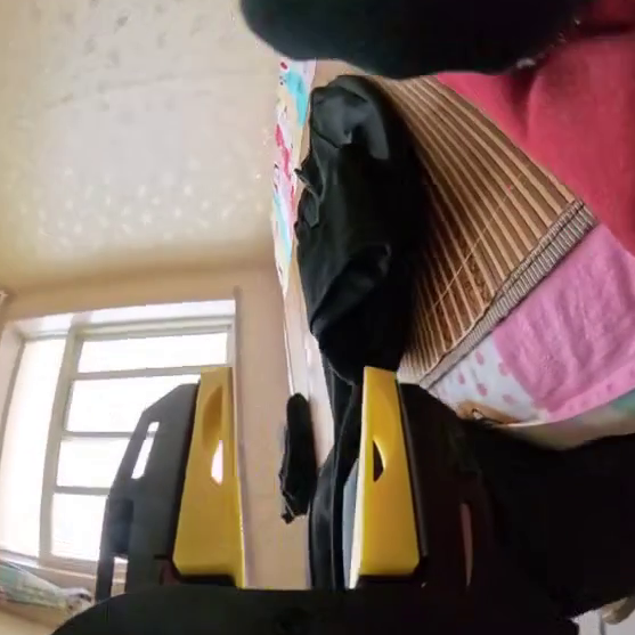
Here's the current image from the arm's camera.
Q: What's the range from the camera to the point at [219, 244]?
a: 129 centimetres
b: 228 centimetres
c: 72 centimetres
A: b
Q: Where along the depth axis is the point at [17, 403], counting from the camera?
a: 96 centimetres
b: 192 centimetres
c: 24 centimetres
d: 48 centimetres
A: b
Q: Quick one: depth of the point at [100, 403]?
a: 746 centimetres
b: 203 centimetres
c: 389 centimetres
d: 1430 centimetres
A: b
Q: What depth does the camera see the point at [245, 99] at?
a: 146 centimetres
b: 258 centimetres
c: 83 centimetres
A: a
